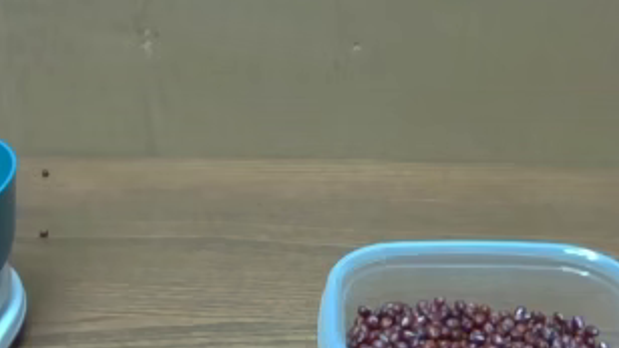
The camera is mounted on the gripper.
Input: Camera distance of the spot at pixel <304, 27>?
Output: Roughly 58 cm.
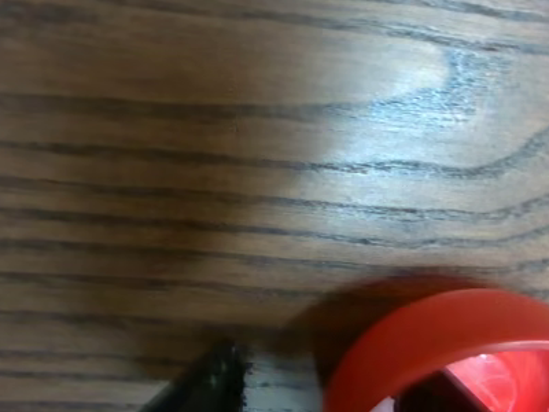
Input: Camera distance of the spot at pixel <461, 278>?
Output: Roughly 10 cm.
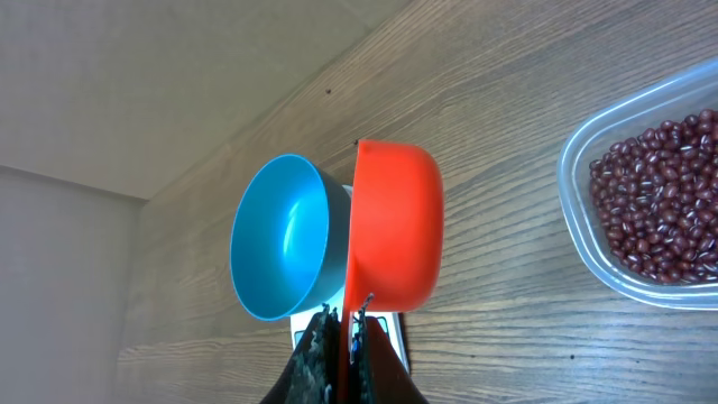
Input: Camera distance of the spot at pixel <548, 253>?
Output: Roughly 29 cm.
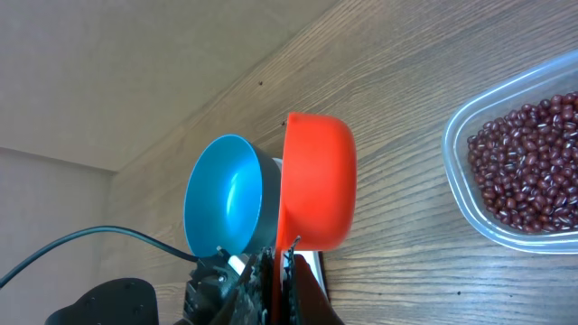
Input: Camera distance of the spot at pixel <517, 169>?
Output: Roughly 22 cm.
